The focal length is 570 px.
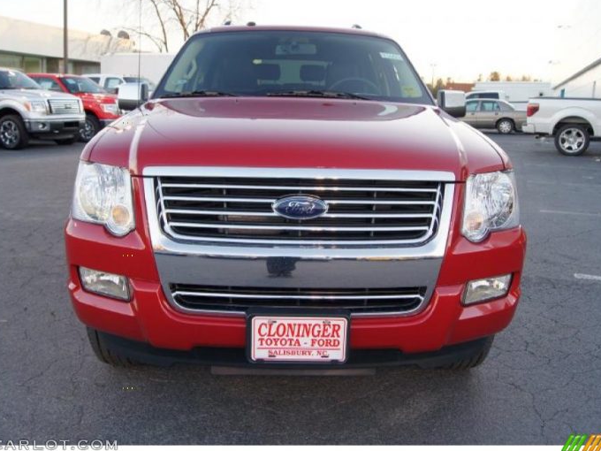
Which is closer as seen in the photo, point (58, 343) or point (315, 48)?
point (58, 343)

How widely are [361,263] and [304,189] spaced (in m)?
0.36

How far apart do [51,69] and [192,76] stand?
128 ft

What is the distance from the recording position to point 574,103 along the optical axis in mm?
14549

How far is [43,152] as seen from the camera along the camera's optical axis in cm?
1272

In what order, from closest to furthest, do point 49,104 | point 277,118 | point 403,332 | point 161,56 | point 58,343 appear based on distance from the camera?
point 403,332, point 277,118, point 58,343, point 49,104, point 161,56

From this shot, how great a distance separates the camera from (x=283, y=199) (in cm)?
219

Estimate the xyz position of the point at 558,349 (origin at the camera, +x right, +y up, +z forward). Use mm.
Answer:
(1485, -715, 3300)

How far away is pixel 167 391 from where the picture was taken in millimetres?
2765

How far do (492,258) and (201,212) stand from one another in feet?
3.89

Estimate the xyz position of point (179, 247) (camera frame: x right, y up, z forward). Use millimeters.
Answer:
(-463, -83, 2184)

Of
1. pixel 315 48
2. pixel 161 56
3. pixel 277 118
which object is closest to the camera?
pixel 277 118

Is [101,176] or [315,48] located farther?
[315,48]

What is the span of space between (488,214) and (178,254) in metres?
1.27

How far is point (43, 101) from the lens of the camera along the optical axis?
12.7 m

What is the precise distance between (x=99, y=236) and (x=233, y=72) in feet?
5.96

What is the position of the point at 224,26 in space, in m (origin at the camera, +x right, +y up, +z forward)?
(-0.58, 1.52, 4.31)

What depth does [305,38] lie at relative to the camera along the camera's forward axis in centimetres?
400

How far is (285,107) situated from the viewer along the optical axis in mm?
2979

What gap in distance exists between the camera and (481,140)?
2716 mm

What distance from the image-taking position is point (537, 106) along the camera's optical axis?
48.5ft

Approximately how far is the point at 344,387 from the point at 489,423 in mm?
684

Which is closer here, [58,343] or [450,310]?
[450,310]
